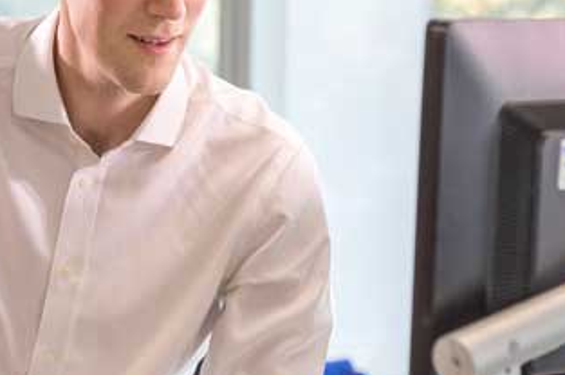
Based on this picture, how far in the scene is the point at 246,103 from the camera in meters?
2.34

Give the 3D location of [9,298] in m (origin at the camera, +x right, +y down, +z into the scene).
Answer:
(-0.35, 0.14, 2.27)

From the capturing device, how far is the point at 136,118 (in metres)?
2.30

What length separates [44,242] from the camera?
7.44ft

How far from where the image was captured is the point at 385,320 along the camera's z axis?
3.92m

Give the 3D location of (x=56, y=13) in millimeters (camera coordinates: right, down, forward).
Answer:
(-298, -230, 2343)

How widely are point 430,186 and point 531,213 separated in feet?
0.30

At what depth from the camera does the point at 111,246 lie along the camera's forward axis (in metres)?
2.26

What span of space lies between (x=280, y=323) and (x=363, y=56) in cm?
189

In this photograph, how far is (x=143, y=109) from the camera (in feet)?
7.55

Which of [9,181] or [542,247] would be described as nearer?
[542,247]

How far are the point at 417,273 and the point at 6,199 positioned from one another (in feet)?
3.35

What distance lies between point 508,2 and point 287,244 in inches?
75.0

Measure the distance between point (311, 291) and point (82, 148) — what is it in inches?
14.3

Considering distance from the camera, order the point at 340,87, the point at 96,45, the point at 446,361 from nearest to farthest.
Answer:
the point at 446,361
the point at 96,45
the point at 340,87

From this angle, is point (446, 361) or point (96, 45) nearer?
point (446, 361)

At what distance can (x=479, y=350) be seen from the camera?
1219mm

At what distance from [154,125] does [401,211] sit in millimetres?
1758

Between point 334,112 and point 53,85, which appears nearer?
point 53,85

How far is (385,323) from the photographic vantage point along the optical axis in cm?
392

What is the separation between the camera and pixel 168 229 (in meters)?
2.25

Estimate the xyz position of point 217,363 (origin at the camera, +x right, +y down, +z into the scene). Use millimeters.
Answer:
(-78, 213, 2149)

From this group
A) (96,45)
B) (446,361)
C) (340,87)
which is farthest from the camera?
(340,87)
